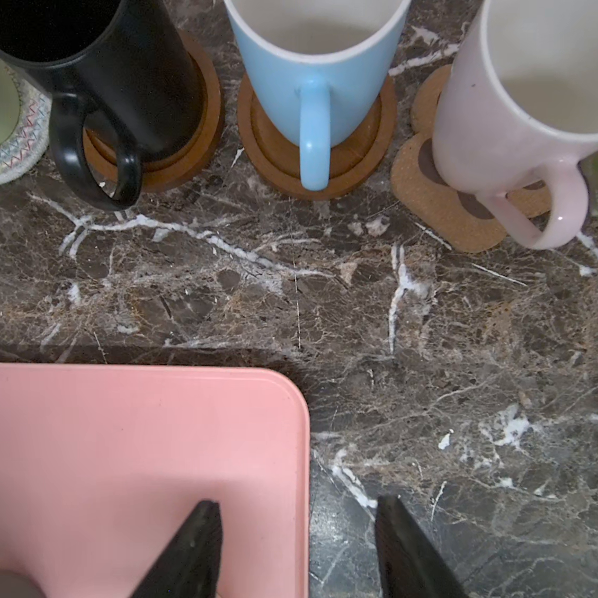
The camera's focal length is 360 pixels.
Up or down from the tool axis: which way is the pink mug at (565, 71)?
Shift up.

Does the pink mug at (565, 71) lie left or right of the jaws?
My answer: right.

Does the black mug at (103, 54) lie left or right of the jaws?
My answer: left.

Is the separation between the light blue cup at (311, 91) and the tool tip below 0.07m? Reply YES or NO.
NO

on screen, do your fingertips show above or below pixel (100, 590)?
In the photo, the fingertips are above pixel (100, 590).

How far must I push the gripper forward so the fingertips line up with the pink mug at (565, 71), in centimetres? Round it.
Roughly 15cm ahead of the tips.

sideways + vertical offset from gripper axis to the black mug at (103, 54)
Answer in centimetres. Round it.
The gripper should go 8cm left and 11cm up.

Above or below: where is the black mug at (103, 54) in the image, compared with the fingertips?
The black mug at (103, 54) appears above the fingertips in the image.

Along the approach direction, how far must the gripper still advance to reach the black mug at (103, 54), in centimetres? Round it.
Roughly 13cm.

